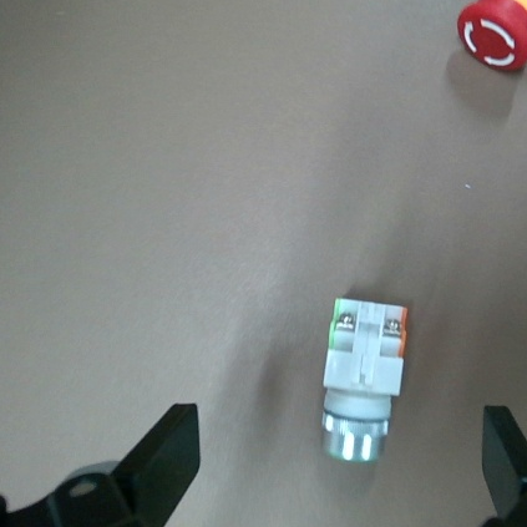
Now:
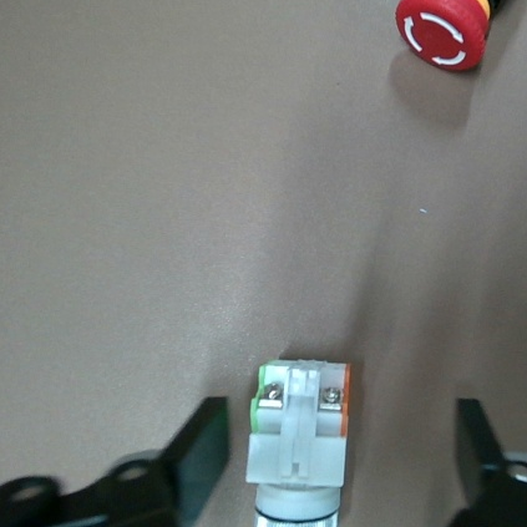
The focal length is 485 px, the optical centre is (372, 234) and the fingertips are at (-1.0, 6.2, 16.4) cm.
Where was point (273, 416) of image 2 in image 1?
[346, 337]
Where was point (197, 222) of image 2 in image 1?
[279, 182]
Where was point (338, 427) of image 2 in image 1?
[397, 349]
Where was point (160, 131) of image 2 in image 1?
[250, 103]
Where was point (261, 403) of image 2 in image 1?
[337, 325]
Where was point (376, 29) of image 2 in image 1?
[438, 29]
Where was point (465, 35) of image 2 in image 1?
[516, 42]
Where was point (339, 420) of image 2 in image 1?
[398, 344]
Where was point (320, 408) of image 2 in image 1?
[384, 333]
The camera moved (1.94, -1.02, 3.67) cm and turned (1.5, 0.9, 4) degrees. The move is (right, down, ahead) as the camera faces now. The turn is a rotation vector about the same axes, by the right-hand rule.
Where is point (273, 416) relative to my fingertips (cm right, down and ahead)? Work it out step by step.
In image 1: (346, 337)
Lens distortion: small
Corrected for the turn = (346, 337) rotated by (-1.5, -0.9, -4) degrees = (346, 352)
Shift in x = 346 - 273 = 73 px
Pixels from centre = 346 - 372 = -26 px
Depth = (focal length · move right - pixels from centre · move ahead) / shift = (485 · 1.94 - (-26) · 3.67) / 73 = (940.9 - (-95.42)) / 73 = 1036.32 / 73 = 14.2 cm
Right of the camera = (x - centre x) · depth / focal length = (273 - 372) · 14.2 / 485 = -2.9 cm
Down from the camera = (y - centre y) · depth / focal length = (416 - 234) · 14.2 / 485 = 5.3 cm
Offset = (right, down, depth) - fingertips = (-2.9, 5.3, 14.2) - (-1.0, 6.2, 16.4) = (-1.9, -0.9, -2.2) cm
Is that point where the fingertips would close? maybe
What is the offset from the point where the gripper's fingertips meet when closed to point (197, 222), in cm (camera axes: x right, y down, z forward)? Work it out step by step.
In image 1: (279, 182)
Lens distortion: small
Corrected for the turn = (279, 182) rotated by (-1.5, -0.9, -4) degrees = (268, 202)
Shift in x = 268 - 197 = 71 px
Pixels from centre = 268 - 372 = -104 px
Depth = (focal length · move right - pixels from centre · move ahead) / shift = (485 · 1.94 - (-104) · 3.67) / 71 = (940.9 - (-381.68)) / 71 = 1322.58 / 71 = 18.6 cm
Right of the camera = (x - centre x) · depth / focal length = (197 - 372) · 18.6 / 485 = -6.7 cm
Down from the camera = (y - centre y) · depth / focal length = (222 - 234) · 18.6 / 485 = -0.5 cm
Offset = (right, down, depth) - fingertips = (-6.7, -0.5, 18.6) - (-1.0, 6.2, 16.4) = (-5.7, -6.7, 2.2) cm
Is that point where the fingertips would close? no
